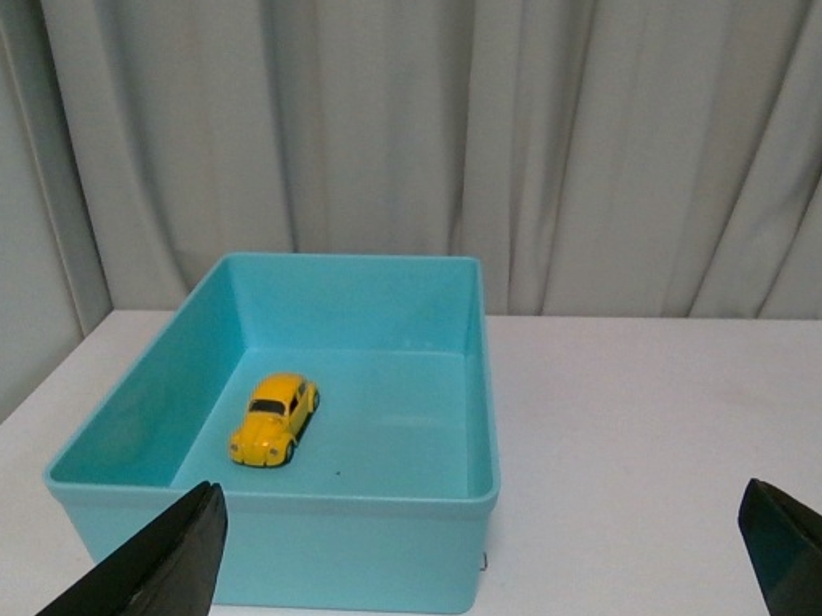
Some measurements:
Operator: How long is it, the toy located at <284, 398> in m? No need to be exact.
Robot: 0.08m
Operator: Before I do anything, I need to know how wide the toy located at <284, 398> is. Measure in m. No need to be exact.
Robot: 0.04m
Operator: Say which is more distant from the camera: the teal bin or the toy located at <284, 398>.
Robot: the teal bin
